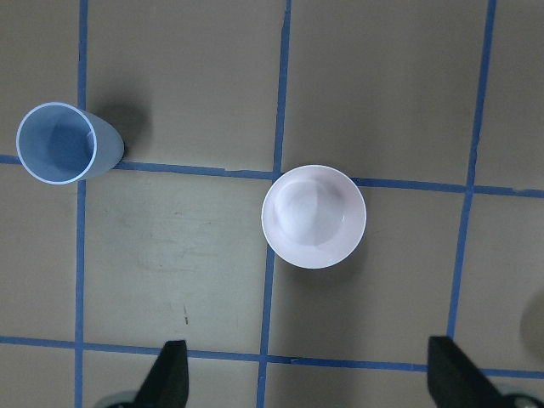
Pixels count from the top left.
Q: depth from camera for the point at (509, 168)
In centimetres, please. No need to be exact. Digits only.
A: 49
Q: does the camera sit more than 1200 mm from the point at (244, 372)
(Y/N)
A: N
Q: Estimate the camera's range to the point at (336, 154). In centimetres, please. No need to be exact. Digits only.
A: 48
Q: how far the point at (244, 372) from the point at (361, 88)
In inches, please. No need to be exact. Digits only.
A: 15
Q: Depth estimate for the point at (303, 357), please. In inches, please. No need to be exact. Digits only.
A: 20
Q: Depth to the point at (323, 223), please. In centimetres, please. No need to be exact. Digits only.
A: 49
